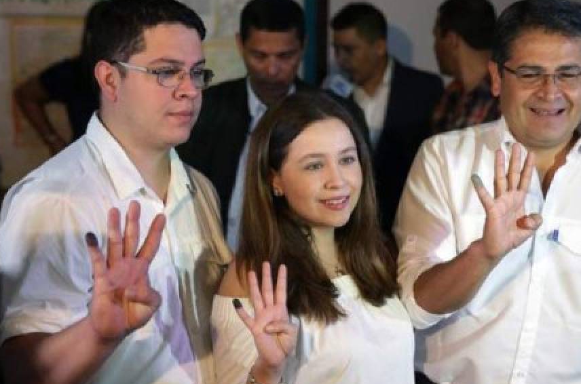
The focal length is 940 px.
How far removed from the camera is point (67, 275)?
5.47ft

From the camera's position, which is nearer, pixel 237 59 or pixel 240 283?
pixel 240 283

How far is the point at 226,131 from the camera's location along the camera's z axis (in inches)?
124

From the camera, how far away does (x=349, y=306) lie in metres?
1.83

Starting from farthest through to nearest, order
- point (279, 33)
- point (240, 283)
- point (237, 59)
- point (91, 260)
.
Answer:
point (237, 59) > point (279, 33) > point (240, 283) > point (91, 260)

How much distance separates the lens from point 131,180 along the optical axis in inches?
71.3

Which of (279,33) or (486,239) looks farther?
(279,33)

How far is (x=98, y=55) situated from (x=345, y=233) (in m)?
0.62

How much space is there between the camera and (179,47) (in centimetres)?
185

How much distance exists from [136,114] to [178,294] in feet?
1.18

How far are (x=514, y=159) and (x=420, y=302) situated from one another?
1.14ft

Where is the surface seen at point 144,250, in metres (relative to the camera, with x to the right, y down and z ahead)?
(-0.24, 0.10, 1.57)

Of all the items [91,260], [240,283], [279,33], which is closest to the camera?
[91,260]

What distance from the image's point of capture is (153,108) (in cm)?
183

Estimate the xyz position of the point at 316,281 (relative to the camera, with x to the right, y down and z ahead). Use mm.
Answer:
(51, 176, 1832)

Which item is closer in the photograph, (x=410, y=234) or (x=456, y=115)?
(x=410, y=234)

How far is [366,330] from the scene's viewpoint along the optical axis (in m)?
1.81

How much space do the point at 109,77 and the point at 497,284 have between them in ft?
2.97

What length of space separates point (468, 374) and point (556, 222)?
375 mm

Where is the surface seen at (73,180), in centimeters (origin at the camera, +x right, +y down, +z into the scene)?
(-40, -2, 175)

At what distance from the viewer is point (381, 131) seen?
3790 millimetres

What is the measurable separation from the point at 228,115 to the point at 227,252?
1.23 meters

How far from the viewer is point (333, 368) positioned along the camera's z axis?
176cm
